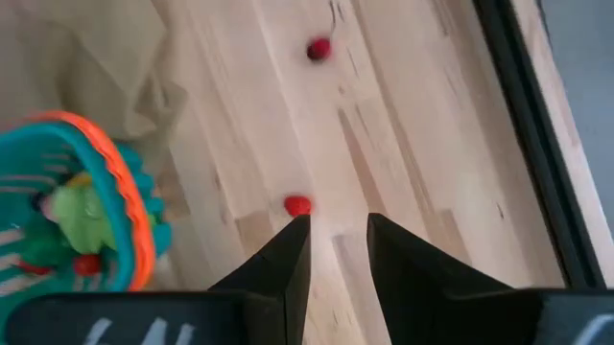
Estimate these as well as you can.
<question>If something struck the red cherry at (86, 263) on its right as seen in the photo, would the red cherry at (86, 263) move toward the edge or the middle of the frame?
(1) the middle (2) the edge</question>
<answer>(2) the edge</answer>
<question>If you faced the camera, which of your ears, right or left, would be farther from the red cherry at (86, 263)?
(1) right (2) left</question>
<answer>(2) left</answer>
